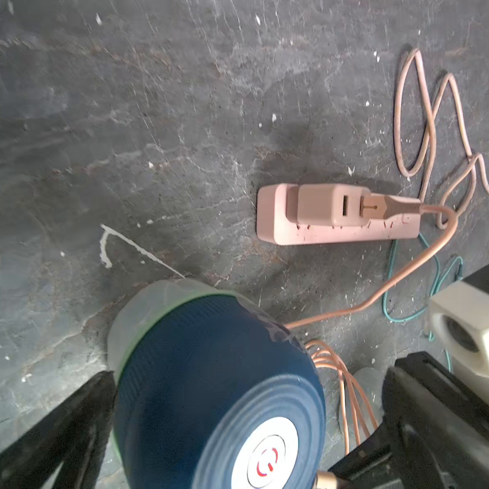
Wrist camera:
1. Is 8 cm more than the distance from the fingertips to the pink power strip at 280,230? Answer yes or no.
no
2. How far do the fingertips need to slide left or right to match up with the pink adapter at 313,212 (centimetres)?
right by 4.4 cm
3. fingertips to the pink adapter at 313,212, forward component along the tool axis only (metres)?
0.110 m
